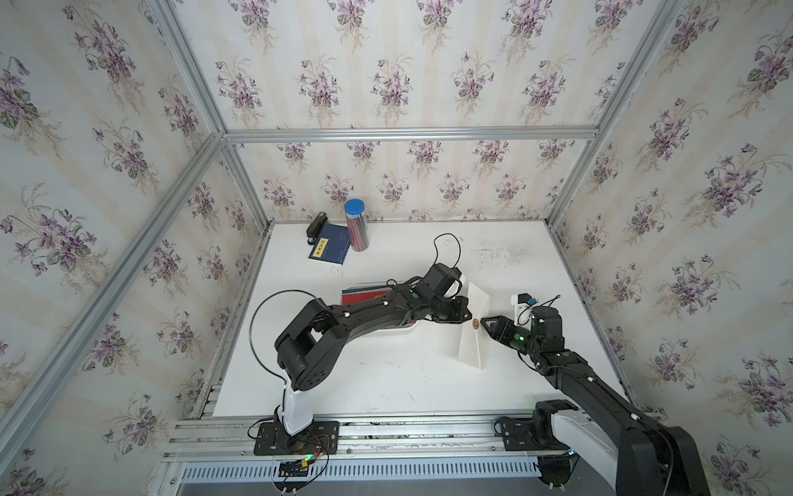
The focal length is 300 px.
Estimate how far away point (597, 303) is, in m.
1.03
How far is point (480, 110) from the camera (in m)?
0.94
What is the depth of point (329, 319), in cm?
51.8
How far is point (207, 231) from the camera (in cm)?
92.3
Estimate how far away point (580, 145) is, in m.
1.02
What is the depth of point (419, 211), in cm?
124.8
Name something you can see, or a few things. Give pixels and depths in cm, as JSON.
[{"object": "blue-lidded pencil tube", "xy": [355, 210], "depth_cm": 99.7}, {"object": "dark blue book", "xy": [333, 242], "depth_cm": 115.4}, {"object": "black stapler", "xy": [314, 228], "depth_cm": 114.6}]
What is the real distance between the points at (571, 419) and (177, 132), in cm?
114.8
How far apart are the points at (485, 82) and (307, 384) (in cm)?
90.4
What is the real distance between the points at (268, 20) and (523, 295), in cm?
96.3
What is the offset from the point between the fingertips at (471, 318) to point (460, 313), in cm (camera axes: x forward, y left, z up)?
-9.1, 5.1, 3.4
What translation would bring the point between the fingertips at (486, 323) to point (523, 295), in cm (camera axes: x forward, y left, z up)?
-6.9, -8.1, 9.1
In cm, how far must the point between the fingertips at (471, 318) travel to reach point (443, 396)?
22.2
